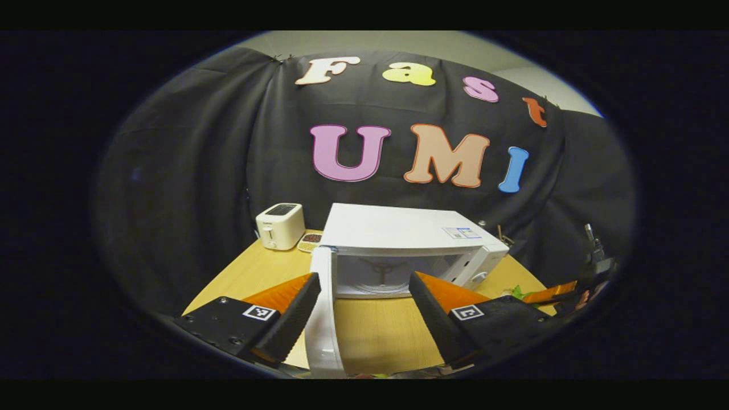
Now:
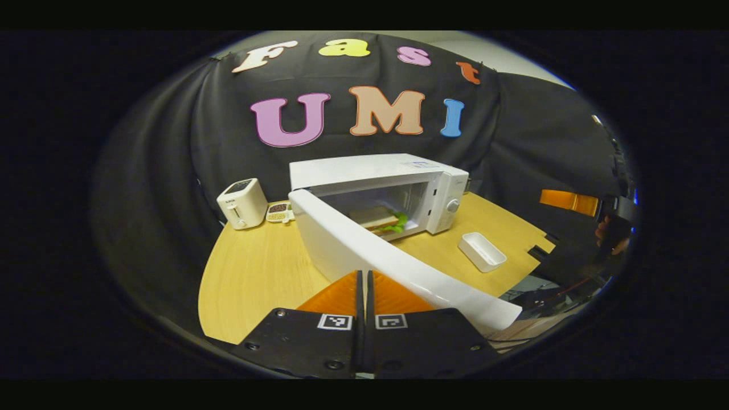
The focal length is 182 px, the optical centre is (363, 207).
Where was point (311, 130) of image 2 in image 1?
[365, 168]
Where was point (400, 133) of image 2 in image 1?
[456, 185]
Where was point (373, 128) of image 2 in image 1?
[429, 177]
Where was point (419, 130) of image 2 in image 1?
[476, 182]
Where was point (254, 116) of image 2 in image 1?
[313, 141]
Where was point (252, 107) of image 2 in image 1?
[311, 130]
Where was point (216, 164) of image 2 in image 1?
[267, 181]
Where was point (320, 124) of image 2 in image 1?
[376, 163]
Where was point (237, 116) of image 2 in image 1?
[297, 136]
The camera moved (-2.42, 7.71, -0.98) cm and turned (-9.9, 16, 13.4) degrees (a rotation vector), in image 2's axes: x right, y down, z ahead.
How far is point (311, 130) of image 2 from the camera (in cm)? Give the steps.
Same point in image 1: (365, 168)
Lens distortion: too large to triangulate
Estimated depth: about 63.3 cm
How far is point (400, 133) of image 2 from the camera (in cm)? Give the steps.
Same point in image 1: (456, 185)
Lens distortion: too large to triangulate
Estimated depth: about 73.3 cm
